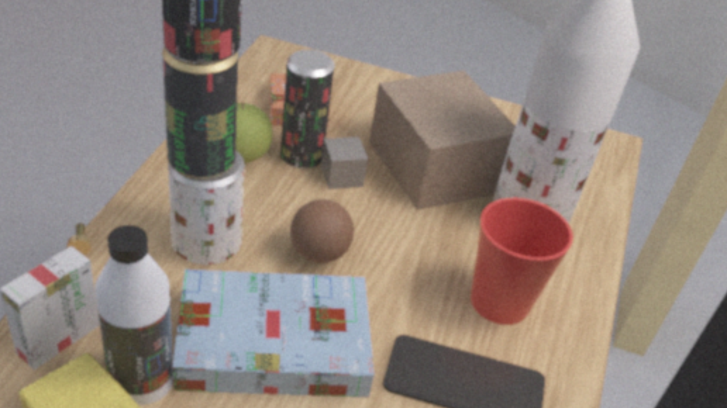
The actual distance between the bottle near (135, 317) and the surface at (128, 386) is close to 9 cm.
The actual distance between the surface at (605, 186) and the surface at (110, 124) is close to 186 cm.
The actual distance between the surface at (433, 117) and the phone near (465, 383) is close to 32 cm.
The actual distance between the surface at (251, 321) and the cup near (509, 273) is close to 24 cm.
